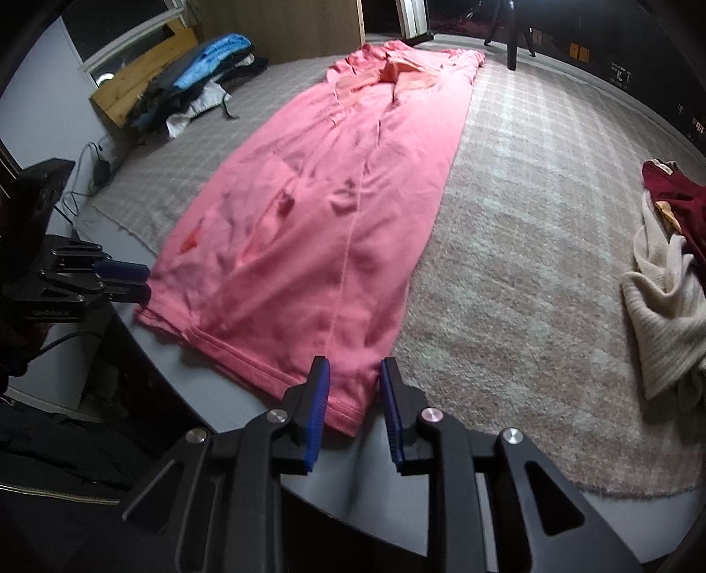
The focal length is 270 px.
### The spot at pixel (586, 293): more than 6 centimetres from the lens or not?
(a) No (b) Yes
b

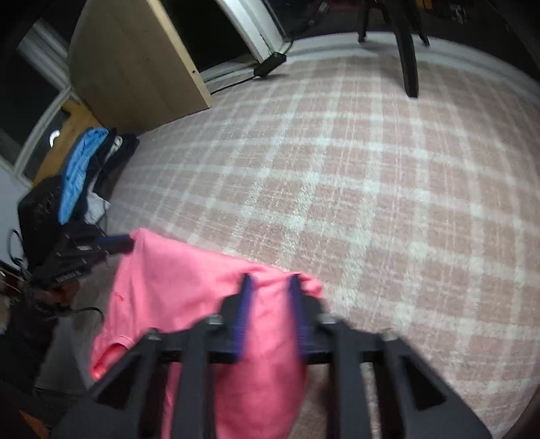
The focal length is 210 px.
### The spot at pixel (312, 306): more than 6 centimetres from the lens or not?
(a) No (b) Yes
b

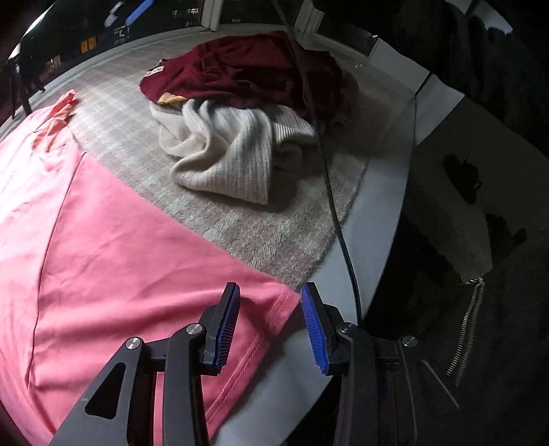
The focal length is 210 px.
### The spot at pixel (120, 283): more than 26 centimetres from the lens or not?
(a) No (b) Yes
a

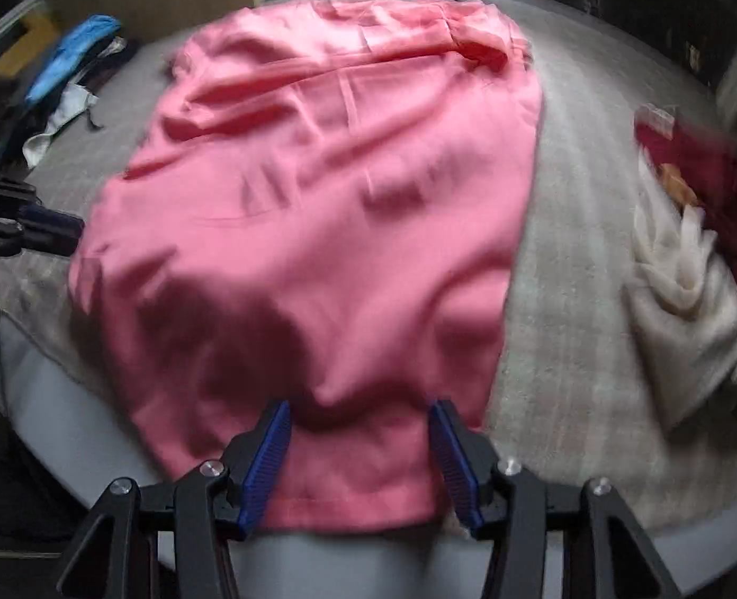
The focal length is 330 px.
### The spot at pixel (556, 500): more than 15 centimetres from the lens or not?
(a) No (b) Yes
a

